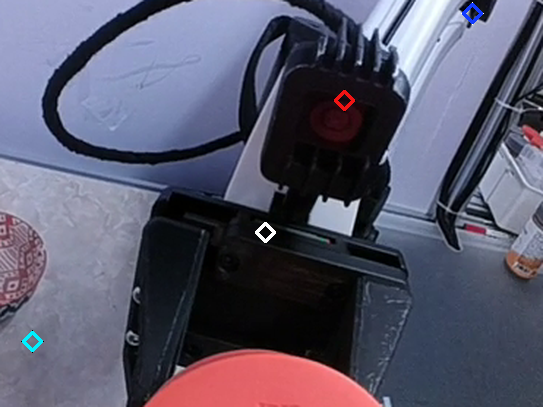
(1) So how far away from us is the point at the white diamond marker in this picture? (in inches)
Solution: Along the camera's viewing axis, the point at the white diamond marker is 7.2 inches out.
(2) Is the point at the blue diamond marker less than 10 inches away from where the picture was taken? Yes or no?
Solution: No
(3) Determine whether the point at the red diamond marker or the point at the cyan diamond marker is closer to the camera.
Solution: Of the two, the point at the red diamond marker and the point at the cyan diamond marker, the one nearest the camera is the point at the red diamond marker.
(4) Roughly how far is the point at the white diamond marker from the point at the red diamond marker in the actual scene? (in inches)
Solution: Taking depth into account, the point at the white diamond marker and the point at the red diamond marker are 2.5 inches apart.
